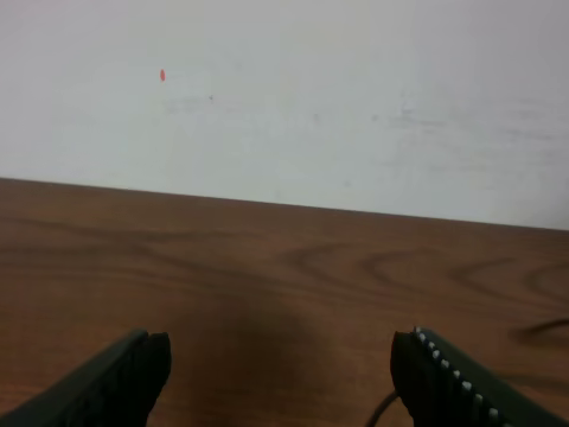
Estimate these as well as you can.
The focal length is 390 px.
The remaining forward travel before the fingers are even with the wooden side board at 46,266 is 29.4 centimetres.
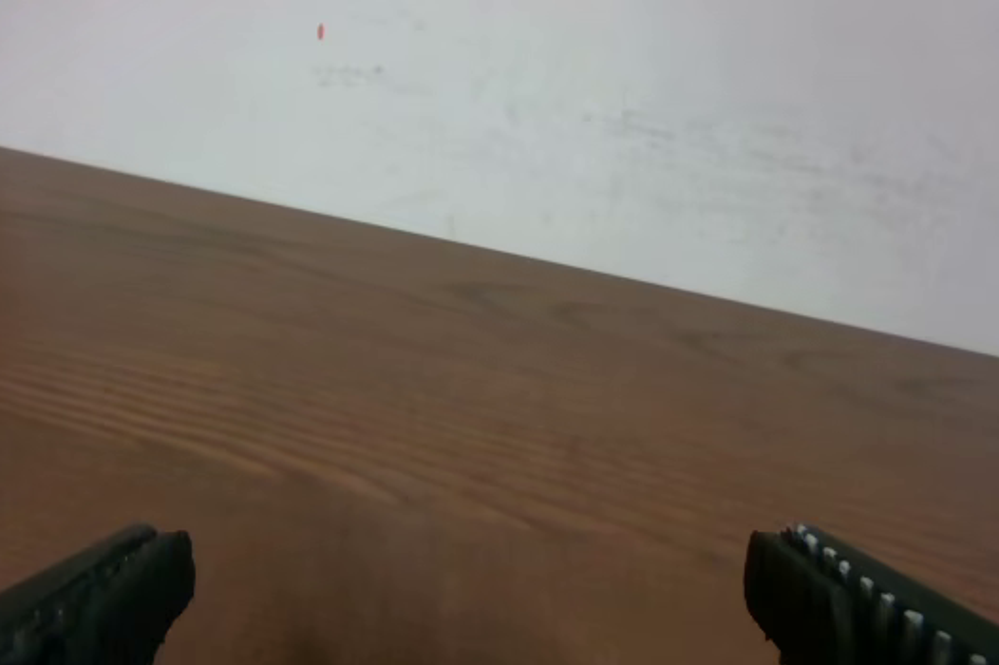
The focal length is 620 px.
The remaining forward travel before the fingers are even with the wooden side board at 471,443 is 24.9 centimetres.
